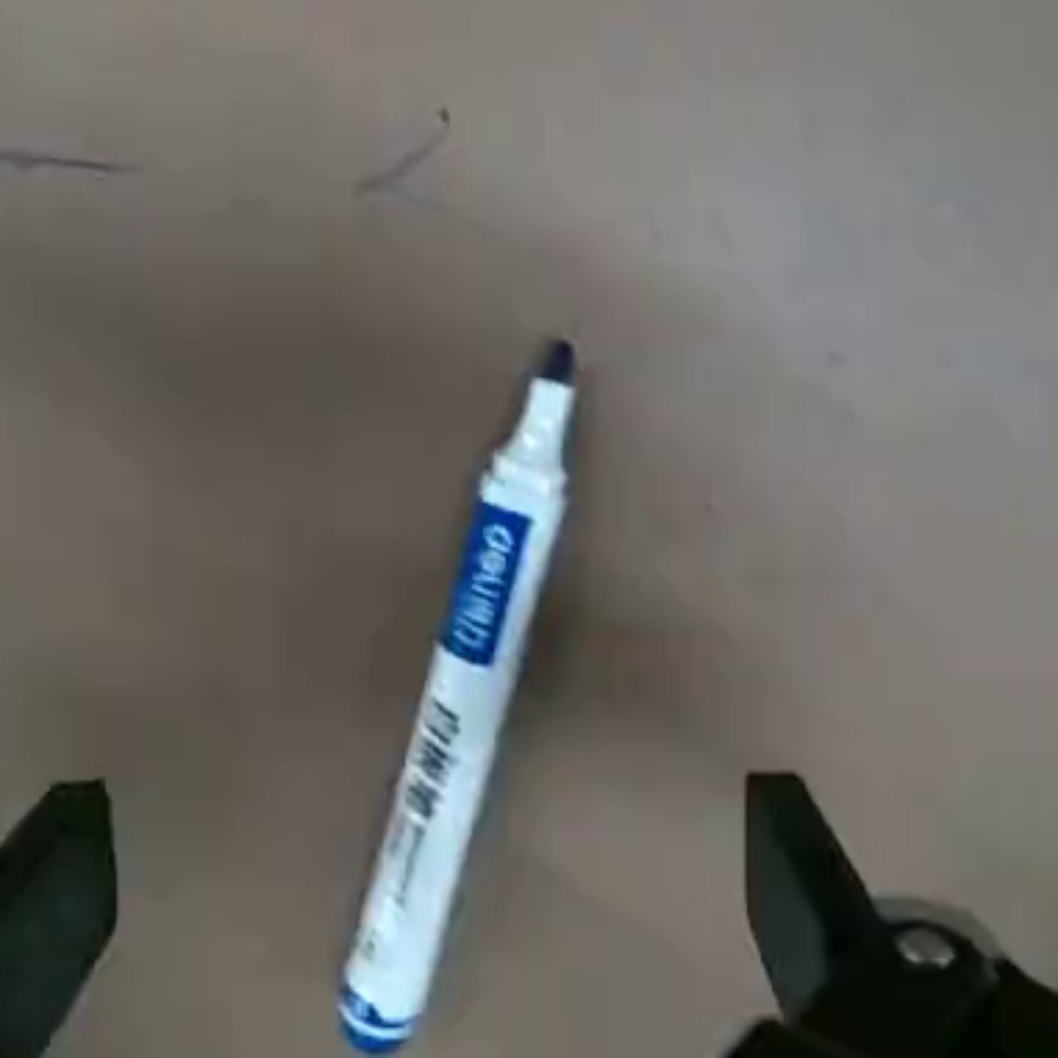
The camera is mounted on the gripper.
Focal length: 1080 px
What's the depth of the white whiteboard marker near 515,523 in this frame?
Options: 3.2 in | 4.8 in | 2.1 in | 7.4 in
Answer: 7.4 in
